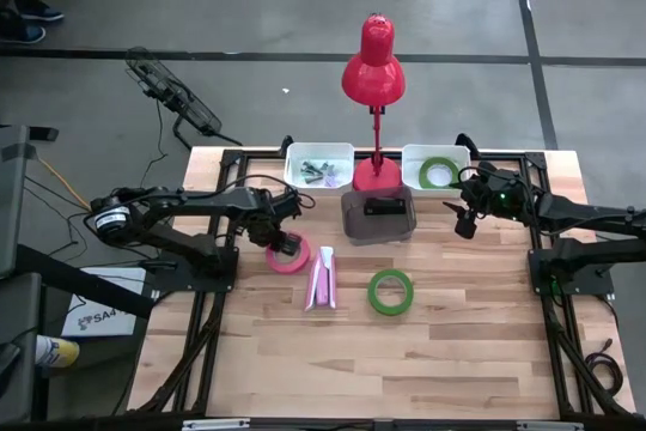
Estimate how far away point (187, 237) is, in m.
0.861
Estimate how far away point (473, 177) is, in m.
0.927
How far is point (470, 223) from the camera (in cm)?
90.1
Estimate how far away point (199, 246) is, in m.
0.889
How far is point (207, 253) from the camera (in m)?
0.893
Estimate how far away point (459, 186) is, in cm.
95.8
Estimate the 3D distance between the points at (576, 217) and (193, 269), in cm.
88.3
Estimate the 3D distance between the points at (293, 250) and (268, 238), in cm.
7.0
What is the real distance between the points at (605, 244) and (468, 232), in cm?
29.5
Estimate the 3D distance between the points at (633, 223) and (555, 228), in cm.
13.9
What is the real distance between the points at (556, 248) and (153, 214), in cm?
87.7
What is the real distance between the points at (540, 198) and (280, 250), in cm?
63.0
